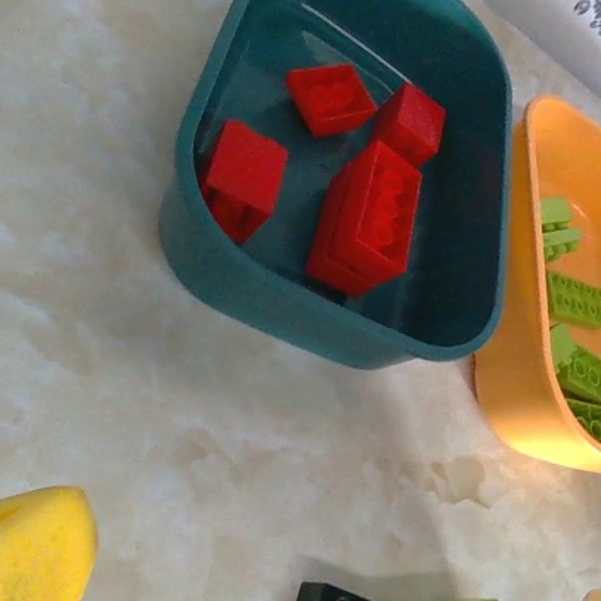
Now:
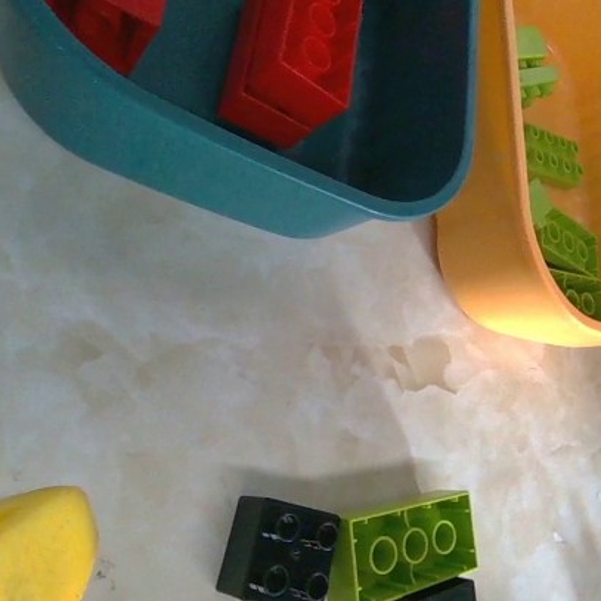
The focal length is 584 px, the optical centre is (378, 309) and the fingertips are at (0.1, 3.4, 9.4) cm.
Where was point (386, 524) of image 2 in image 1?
out of view
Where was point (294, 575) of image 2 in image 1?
out of view
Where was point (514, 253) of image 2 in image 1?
[537, 387]
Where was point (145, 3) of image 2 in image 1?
[261, 198]
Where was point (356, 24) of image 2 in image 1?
[414, 206]
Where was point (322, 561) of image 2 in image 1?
out of view
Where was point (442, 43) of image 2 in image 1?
[480, 219]
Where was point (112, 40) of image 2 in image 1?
[235, 222]
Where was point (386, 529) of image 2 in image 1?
out of view
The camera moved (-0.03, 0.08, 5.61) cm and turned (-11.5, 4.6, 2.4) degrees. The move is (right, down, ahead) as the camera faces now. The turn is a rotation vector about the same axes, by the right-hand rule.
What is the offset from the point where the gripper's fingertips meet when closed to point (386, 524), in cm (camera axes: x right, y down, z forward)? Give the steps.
Same point in image 1: out of view, so can't triangulate
Depth by eye ≈ 22.3 cm
Right of the camera = (x − centre x) × depth ÷ focal length = (386 − 378) × 22.3 ÷ 584 = 0.3 cm
Down from the camera = (y − centre y) × depth ÷ focal length = (524 − 309) × 22.3 ÷ 584 = 8.2 cm
From the fingertips = (right, down, depth) − fingertips = (0.3, 8.2, 22.3) − (0.1, 3.4, 9.4) = (0.2, 4.8, 12.9) cm
Between the fingers? no
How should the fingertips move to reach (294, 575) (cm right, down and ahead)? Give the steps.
Same point in image 1: out of view, so can't triangulate
Depth by eye ≈ 18.9 cm
Right of the camera = (x − centre x) × depth ÷ focal length = (294 − 378) × 18.9 ÷ 584 = -2.7 cm
Down from the camera = (y − centre y) × depth ÷ focal length = (575 − 309) × 18.9 ÷ 584 = 8.6 cm
From the fingertips = (right, down, depth) − fingertips = (-2.7, 8.6, 18.9) − (0.1, 3.4, 9.4) = (-2.8, 5.2, 9.5) cm
Between the fingers? no
